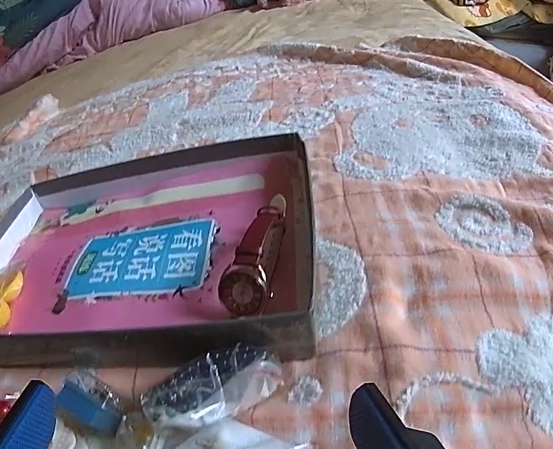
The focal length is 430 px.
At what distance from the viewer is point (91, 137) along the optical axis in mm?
615

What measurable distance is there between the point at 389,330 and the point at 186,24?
143.5 centimetres

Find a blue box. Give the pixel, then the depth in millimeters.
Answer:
(88, 407), 199 millimeters

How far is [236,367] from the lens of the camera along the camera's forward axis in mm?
220

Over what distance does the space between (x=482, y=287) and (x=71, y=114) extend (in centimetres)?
78.1

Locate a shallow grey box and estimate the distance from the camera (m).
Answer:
(135, 342), 0.235 m

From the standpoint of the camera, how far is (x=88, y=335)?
23.2cm

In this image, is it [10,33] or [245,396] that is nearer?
[245,396]

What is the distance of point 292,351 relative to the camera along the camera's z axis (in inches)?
9.44

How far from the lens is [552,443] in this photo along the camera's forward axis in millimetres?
172

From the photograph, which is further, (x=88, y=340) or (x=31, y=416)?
(x=88, y=340)

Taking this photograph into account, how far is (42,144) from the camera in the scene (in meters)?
0.631

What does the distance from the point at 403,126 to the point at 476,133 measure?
3.30 inches

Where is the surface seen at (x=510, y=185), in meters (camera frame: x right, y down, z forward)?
(0.211, -0.040, 0.346)

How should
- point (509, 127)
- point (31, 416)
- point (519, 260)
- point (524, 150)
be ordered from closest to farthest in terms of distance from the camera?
point (31, 416), point (519, 260), point (524, 150), point (509, 127)

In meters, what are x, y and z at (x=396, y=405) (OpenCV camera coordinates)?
(0.066, 0.093, 0.208)

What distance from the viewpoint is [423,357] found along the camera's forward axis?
0.747 ft

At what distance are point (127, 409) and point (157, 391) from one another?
47 millimetres

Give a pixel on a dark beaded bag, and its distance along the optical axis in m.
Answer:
(217, 379), 0.215 m

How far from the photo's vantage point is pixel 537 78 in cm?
50.7

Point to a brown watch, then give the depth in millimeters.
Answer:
[257,263], 265 millimeters
